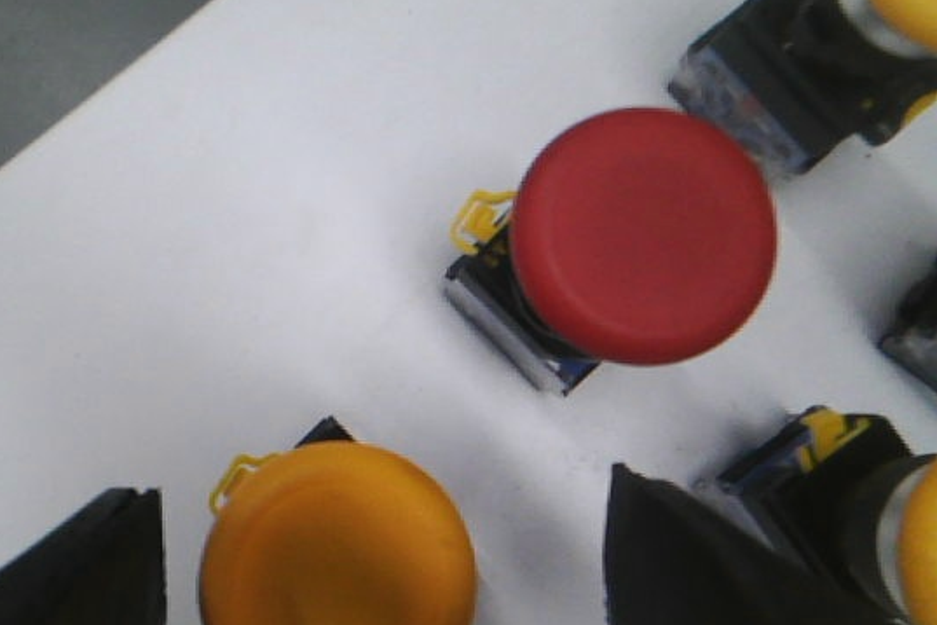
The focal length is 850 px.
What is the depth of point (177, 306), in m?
0.194
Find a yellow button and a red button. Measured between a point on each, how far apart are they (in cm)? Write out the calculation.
Yellow button: at (339, 580), depth ≈ 11.7 cm
Red button: at (642, 213), depth ≈ 12.2 cm
Difference across the image ≈ 6.7 cm
Depth difference = 12.2 - 11.7 = 0.5 cm
Distance = sqrt(difference across the image^2 + depth difference^2) = sqrt(6.7^2 + 0.5^2) = 6.7 cm
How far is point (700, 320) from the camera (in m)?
0.121
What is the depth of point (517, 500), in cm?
19.3
